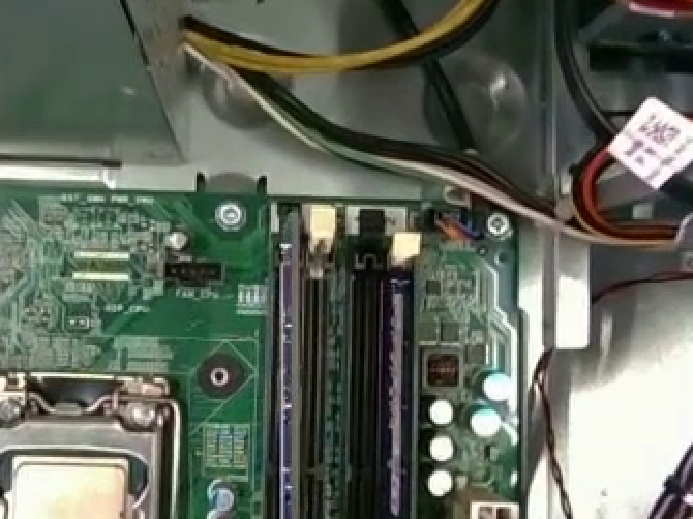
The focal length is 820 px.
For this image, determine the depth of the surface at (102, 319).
~215 millimetres
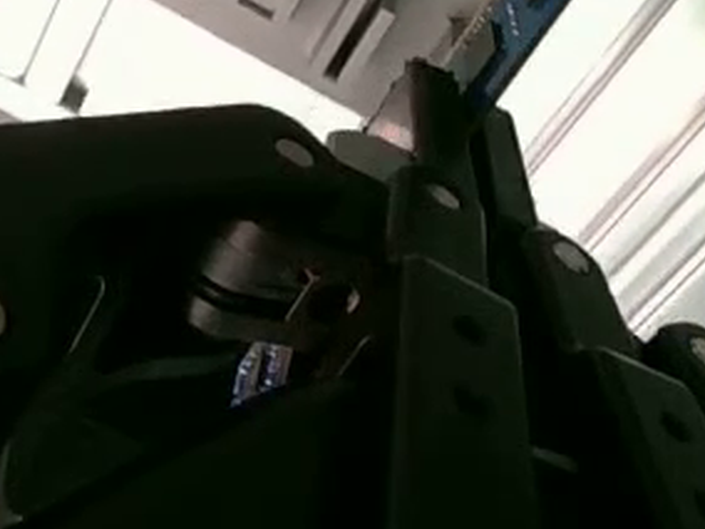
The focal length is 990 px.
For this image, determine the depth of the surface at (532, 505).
~80 millimetres
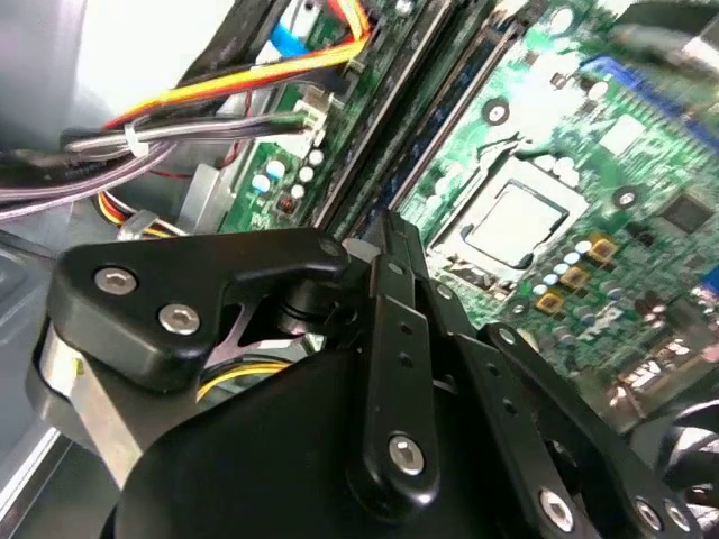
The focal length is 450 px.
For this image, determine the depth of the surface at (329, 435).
~71 millimetres
